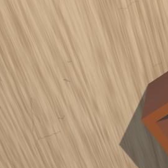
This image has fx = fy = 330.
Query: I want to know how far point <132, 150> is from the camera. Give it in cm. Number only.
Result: 19.6
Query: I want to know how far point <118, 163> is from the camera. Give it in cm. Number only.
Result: 20.2
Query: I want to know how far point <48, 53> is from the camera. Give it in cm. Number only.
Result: 18.9
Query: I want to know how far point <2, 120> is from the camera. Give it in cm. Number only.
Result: 21.0
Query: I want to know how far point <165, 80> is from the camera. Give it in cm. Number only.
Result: 16.2
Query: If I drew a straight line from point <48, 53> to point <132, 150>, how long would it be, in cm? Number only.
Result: 7.4
